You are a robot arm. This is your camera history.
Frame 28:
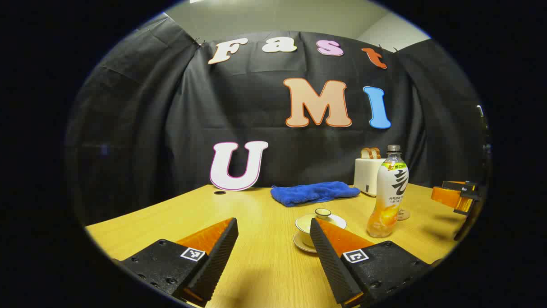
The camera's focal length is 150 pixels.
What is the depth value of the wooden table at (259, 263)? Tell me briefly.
The wooden table at (259, 263) sits about 15.2 centimetres away.
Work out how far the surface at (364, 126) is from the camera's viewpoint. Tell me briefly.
Somewhere near 66.1 centimetres.
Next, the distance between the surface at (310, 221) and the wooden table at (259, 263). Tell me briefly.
Close to 11.1 centimetres.
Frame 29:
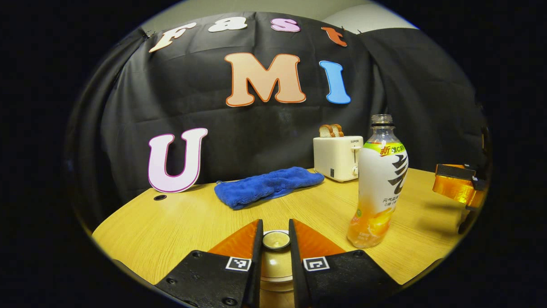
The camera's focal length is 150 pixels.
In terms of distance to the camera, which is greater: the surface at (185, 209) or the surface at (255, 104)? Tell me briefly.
The surface at (255, 104) is the more distant one.
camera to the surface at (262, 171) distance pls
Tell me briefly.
It's 61.2 centimetres away.
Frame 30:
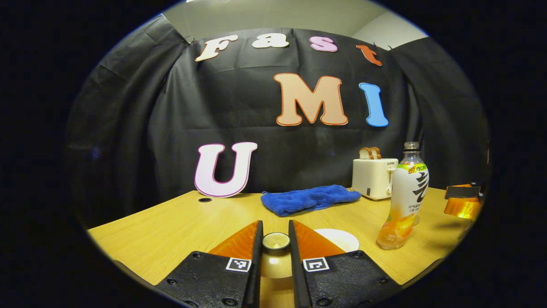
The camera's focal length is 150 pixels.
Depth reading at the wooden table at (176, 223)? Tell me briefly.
Around 24.5 centimetres.
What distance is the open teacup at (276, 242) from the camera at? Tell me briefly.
10.2 centimetres.
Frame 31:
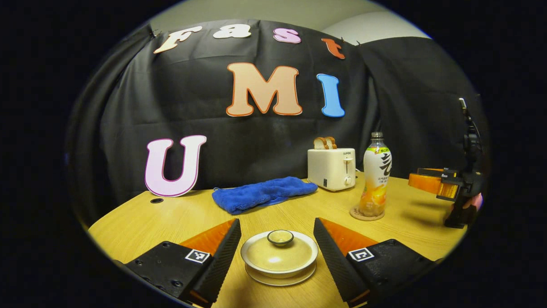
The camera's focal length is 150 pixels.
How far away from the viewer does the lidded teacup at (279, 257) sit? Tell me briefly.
The depth is 10.5 centimetres.
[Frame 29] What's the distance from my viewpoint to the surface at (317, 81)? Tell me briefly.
Roughly 61.2 centimetres from the viewpoint.
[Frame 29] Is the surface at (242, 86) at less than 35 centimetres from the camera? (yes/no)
no
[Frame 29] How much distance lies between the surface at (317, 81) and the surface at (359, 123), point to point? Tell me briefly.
Around 35.0 centimetres.
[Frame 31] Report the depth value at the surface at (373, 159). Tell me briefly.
About 22.3 centimetres.
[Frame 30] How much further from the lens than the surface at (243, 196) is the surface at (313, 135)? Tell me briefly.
Roughly 8.5 centimetres.
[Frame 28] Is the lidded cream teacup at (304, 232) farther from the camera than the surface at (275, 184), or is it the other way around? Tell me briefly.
It would be the surface at (275, 184).
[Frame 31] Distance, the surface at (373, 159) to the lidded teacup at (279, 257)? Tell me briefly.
Approximately 23.9 centimetres.
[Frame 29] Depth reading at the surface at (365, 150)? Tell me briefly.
Its depth is about 12.8 centimetres.
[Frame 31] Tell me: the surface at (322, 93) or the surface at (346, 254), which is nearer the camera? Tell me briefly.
The closer one is the surface at (346, 254).
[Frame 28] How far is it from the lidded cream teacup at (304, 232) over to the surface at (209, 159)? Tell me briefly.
They're about 64.2 centimetres apart.
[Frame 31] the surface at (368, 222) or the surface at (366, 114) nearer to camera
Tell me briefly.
It's the surface at (368, 222).
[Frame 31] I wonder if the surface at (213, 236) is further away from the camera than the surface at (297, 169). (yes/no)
no
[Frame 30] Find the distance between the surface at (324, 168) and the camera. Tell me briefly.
I'd estimate 62.9 centimetres.
